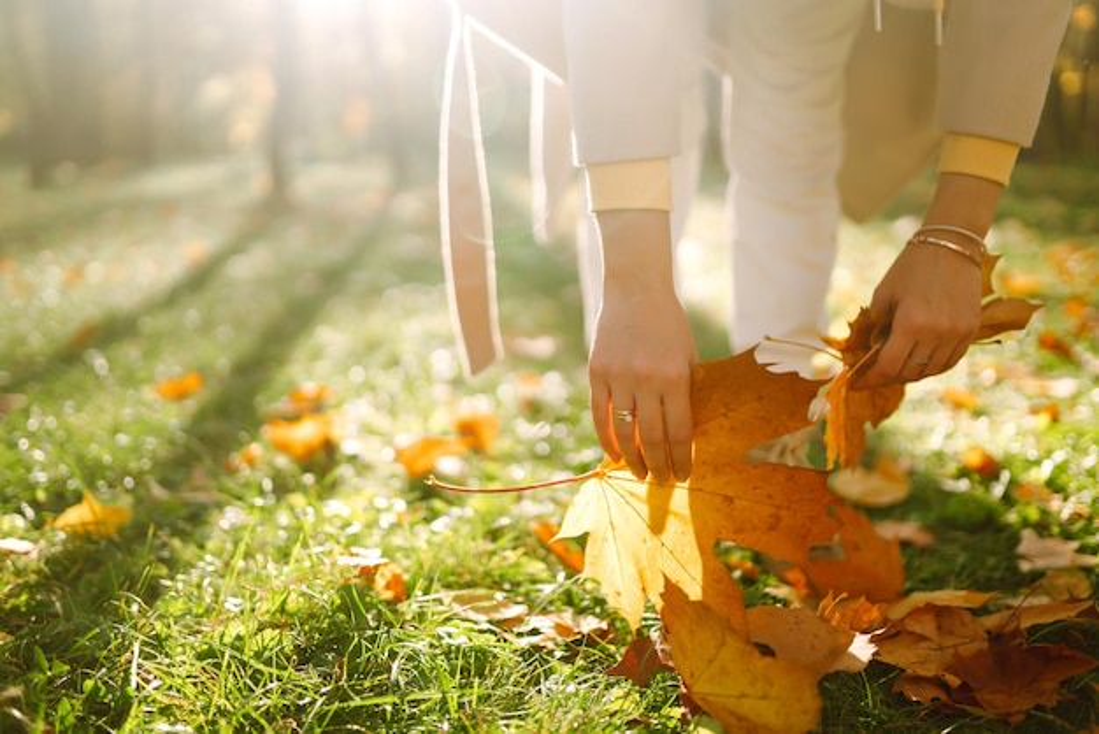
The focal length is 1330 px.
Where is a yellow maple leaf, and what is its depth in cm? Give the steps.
Pixel: (727, 508)
Endpoints: (562, 525), (857, 511)
Size in the image = √((857 − 562)² + (525 − 511)²) = 295 px
True size ≈ 20.3 cm
Distance = focal length × true size / size in the image = 1330 × 20.3 / 295 = 91.5 cm
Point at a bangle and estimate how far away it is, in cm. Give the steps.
Pixel: (948, 246)
Endpoints: (915, 236), (984, 266)
Size in the image = √((984 − 915)² + (266 − 236)²) = 75 px
True size ≈ 5.3 cm
Distance = focal length × true size / size in the image = 1330 × 5.3 / 75 = 94.0 cm
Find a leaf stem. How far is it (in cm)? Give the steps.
Pixel: (513, 489)
Endpoints: (429, 485), (604, 473)
Size in the image = √((604 − 429)² + (485 − 473)²) = 175 px
True size ≈ 12.5 cm
Distance = focal length × true size / size in the image = 1330 × 12.5 / 175 = 95.0 cm
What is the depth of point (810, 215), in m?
1.221
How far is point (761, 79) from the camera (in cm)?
117.8
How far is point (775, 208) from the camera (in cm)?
122.3
